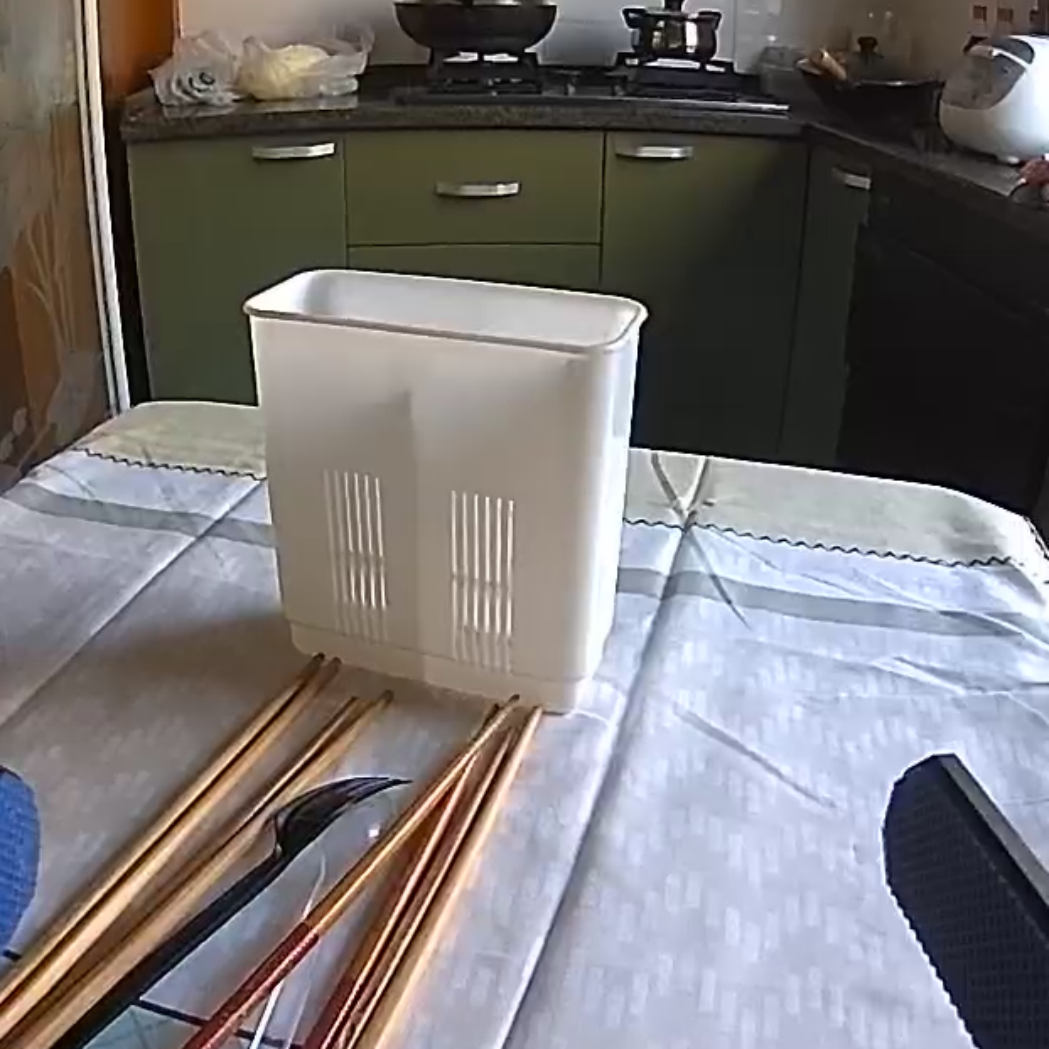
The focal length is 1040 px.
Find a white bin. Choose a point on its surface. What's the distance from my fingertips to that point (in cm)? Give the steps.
Where the fingertips would meet: at (455, 778), depth ≈ 12.9 cm
White bin: at (451, 432), depth ≈ 36.8 cm
Forward = object depth - fingertip depth = 36.8 - 12.9 = 23.9 cm
Right of the fingertips ≈ 0.0 cm
Down from the fingertips ≈ -5.7 cm
Distance = sqrt(forward^2 + right^2 + down^2) = sqrt(23.9^2 + 0.0^2 + (-5.7)^2) = 24.6 cm
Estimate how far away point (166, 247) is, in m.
1.84
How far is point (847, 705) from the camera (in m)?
0.41
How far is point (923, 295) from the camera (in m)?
1.40
